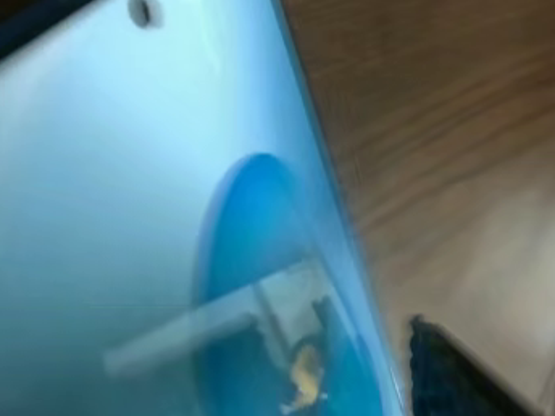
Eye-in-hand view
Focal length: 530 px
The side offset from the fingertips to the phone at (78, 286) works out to 0.028 m to the left.
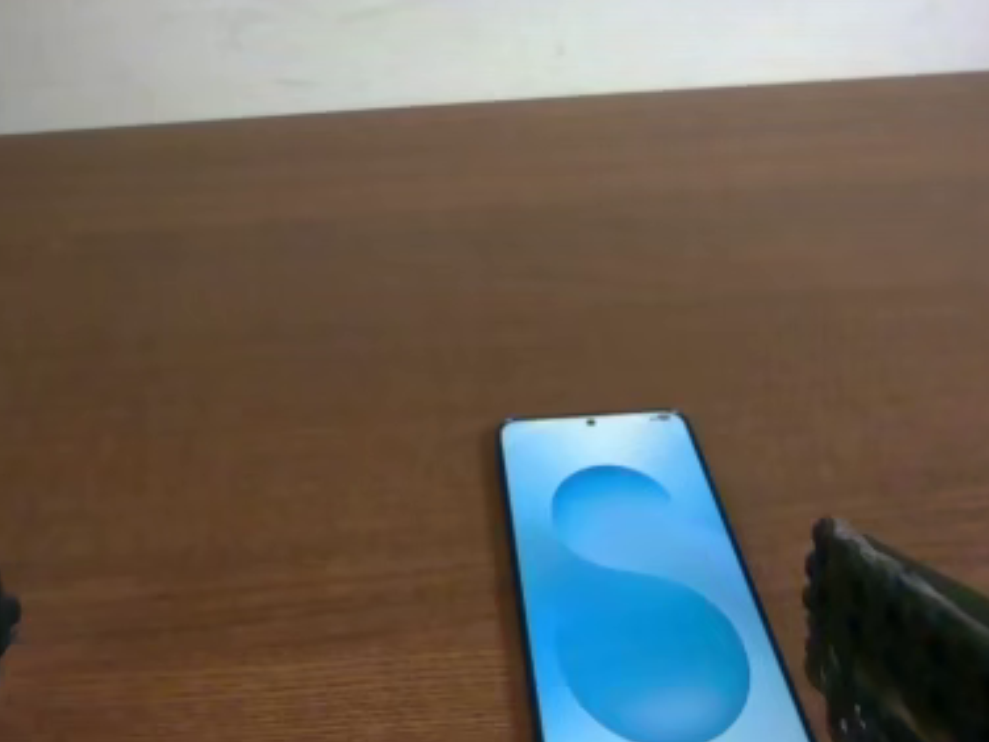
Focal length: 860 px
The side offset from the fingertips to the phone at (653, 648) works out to 0.077 m to the right.
